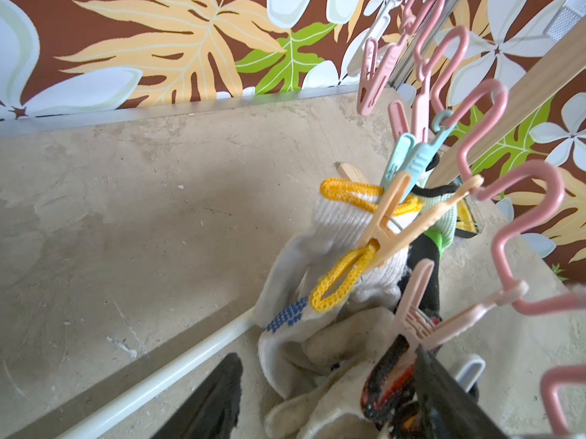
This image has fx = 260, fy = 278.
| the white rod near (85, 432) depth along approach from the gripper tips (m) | 0.030 |
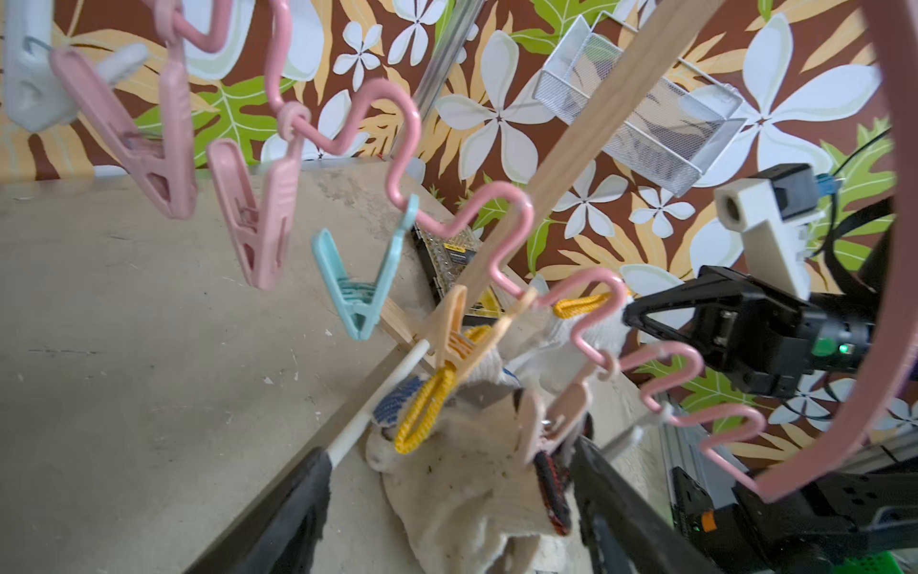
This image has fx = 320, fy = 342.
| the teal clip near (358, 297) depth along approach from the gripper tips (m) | 0.059 |
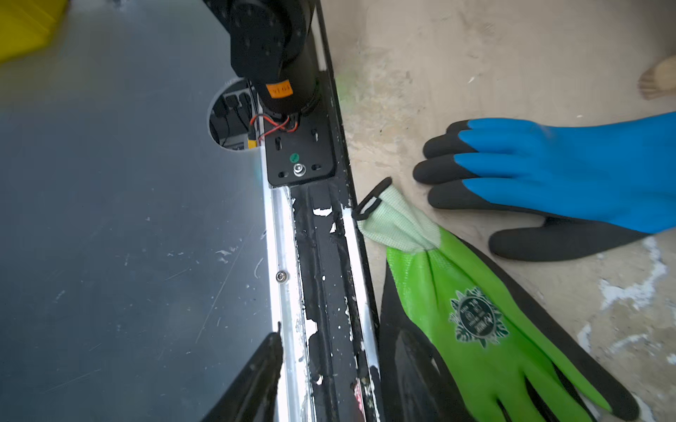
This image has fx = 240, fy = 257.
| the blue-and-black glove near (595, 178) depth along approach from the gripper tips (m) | 0.098 |
